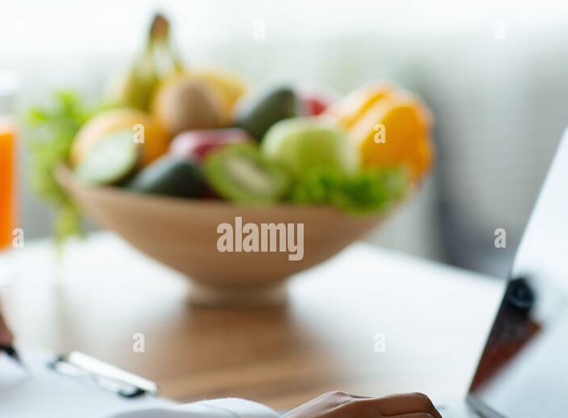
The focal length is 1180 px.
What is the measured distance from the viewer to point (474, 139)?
3.32 metres

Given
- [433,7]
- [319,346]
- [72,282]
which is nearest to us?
[319,346]

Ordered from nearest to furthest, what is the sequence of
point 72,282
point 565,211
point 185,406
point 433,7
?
point 185,406 < point 565,211 < point 72,282 < point 433,7

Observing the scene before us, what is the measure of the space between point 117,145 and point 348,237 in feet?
0.98

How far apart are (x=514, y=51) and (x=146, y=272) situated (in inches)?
77.3

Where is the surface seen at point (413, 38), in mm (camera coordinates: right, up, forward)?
(338, 443, 3120)

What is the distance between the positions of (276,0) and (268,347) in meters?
1.74

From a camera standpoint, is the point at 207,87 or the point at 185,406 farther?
the point at 207,87

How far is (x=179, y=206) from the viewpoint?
4.35 ft

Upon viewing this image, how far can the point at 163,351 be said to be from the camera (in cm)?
125

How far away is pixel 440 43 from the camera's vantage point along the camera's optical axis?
3178 millimetres

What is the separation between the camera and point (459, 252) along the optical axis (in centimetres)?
286

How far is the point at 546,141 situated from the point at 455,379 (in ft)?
7.82

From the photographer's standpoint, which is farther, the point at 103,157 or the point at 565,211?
the point at 103,157

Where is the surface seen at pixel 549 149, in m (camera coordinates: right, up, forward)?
(0.77, 0.17, 3.45)

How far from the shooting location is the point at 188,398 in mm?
1091

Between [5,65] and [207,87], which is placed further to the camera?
[5,65]

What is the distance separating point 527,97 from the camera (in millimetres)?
3358

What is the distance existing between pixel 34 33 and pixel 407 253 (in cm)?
120

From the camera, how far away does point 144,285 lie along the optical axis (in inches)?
60.0

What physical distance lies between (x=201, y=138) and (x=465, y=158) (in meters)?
2.01

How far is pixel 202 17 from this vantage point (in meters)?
2.79

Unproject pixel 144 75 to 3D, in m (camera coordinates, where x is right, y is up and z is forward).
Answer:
(-0.18, 0.17, 1.54)
